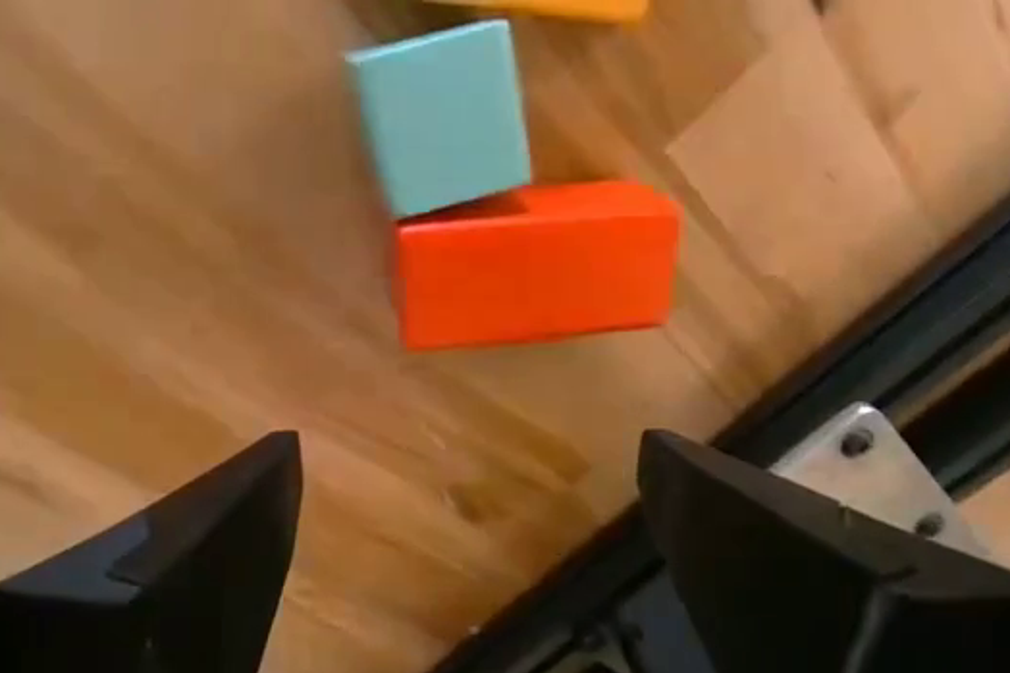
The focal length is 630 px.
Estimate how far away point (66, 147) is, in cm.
13.8
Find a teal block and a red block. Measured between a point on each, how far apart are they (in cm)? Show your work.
Teal block: pixel (438, 78), depth ≈ 11.7 cm
Red block: pixel (536, 263), depth ≈ 13.6 cm
Offset in the image plane ≈ 3.9 cm
Depth offset = 13.6 - 11.7 = 1.9 cm
Total distance = √(offset in the image plane² + depth offset²) = √(3.9² + 1.9²) = 4.3 cm
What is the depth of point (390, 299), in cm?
16.7
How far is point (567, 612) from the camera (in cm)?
21.2
